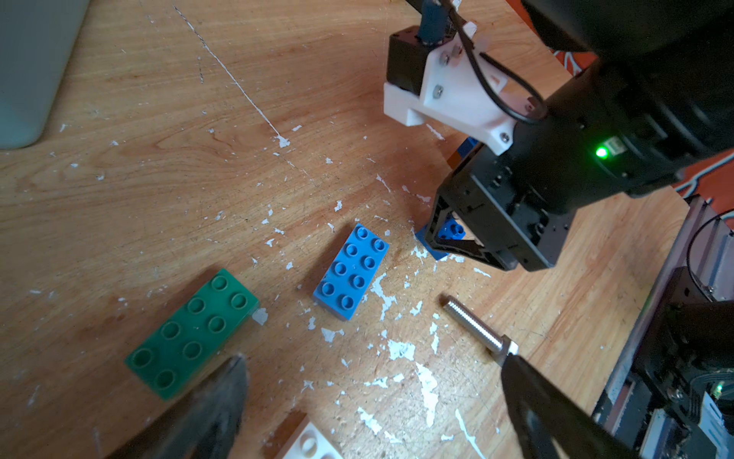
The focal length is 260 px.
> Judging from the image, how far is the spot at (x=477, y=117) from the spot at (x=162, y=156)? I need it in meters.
0.231 m
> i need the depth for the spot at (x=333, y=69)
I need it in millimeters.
292 mm
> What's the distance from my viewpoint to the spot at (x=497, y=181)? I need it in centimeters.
14.7 cm
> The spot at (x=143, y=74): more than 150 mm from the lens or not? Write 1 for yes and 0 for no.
1
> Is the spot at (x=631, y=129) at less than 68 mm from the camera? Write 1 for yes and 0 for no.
0
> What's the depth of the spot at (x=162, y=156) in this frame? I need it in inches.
7.9 in
